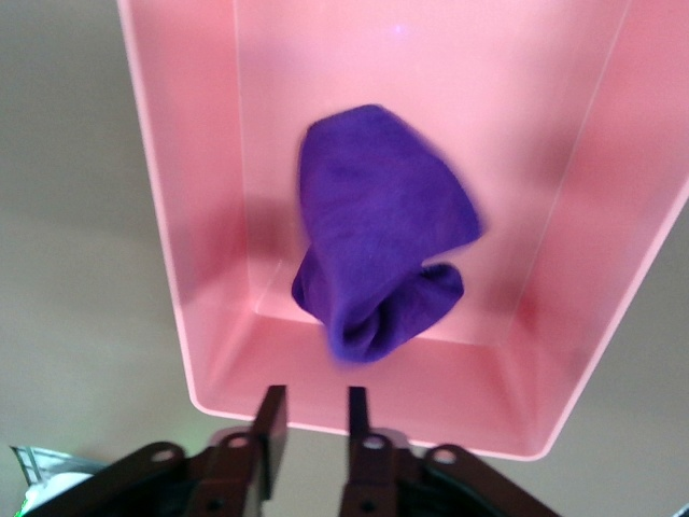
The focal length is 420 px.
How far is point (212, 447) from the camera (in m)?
0.126
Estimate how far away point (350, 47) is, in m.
0.255
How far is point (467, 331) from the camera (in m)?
0.357
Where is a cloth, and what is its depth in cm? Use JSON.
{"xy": [377, 247], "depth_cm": 25.4}
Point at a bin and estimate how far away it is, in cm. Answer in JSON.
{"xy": [206, 355], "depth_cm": 29.0}
